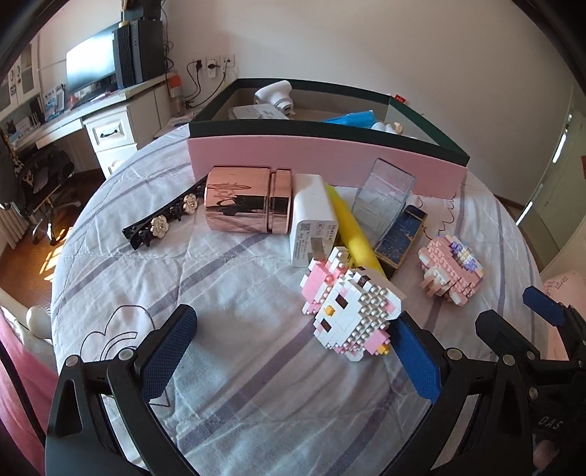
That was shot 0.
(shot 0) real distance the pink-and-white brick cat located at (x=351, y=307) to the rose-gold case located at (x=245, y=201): 8.3 centimetres
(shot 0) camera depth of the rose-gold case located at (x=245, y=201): 12.9 centimetres
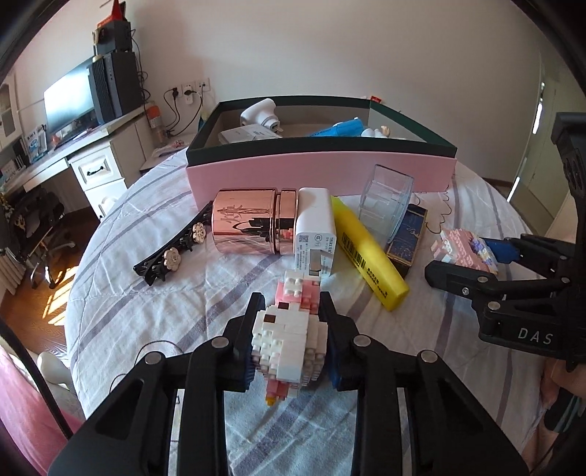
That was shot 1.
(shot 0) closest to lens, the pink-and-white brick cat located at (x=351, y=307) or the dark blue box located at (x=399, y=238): The pink-and-white brick cat
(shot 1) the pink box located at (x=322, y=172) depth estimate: 19.0 centimetres
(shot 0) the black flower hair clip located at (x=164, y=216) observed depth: 15.1 centimetres
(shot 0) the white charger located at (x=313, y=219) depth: 11.7 centimetres
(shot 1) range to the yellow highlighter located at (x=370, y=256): 13.2 centimetres
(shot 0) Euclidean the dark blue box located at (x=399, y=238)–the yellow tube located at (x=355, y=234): 3.9 centimetres
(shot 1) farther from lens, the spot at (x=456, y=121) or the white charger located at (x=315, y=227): The spot at (x=456, y=121)
